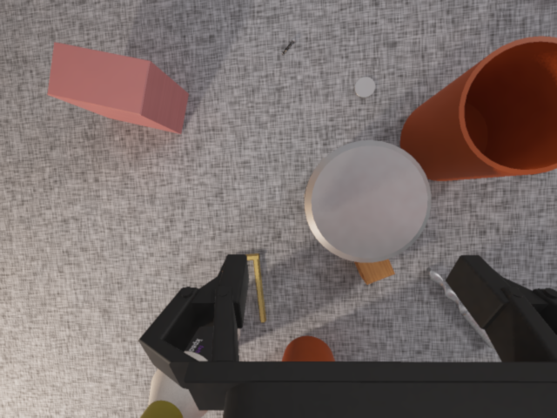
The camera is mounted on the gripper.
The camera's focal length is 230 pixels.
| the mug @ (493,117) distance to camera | 8.4 inches |
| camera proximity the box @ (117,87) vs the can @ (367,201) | the can |
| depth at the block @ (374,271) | 8.7 inches |
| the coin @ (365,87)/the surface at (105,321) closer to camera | the coin @ (365,87) |
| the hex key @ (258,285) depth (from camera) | 10.1 inches |
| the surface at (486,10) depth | 8.6 inches |
